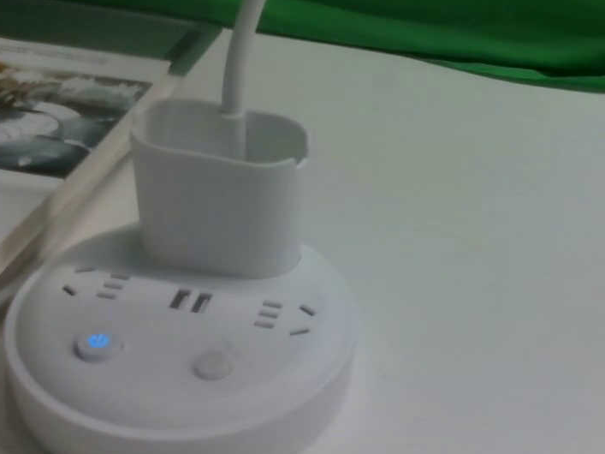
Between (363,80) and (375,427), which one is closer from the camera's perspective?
(375,427)

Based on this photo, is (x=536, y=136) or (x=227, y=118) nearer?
(x=227, y=118)

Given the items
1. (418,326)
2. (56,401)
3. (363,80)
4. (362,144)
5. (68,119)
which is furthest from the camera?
(363,80)

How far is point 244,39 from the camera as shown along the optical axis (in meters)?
0.31

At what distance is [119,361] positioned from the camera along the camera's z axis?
0.29 m

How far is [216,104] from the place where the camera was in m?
0.33

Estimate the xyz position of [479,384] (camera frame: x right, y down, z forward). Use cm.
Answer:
(7.7, 6.9, 33.1)

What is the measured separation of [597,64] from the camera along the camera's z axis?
61.6cm

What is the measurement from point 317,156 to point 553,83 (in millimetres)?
241

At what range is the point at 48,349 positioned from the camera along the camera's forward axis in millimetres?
294

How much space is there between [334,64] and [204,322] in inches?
13.86

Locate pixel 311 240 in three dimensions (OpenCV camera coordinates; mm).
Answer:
(5, 7, 415)

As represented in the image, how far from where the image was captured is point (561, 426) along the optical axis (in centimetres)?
31.3

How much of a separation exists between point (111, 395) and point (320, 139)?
0.27 meters

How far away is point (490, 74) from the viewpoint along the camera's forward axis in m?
0.62

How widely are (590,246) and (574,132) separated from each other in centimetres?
14.9

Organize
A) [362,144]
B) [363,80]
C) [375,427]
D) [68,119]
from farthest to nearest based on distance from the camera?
[363,80] → [362,144] → [68,119] → [375,427]

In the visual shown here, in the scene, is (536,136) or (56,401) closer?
(56,401)

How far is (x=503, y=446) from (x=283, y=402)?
9.2 cm

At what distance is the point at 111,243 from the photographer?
1.142ft

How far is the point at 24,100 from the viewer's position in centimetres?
43.5

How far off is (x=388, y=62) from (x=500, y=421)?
38.1 centimetres

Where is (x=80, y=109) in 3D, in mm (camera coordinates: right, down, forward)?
(-114, -61, 430)
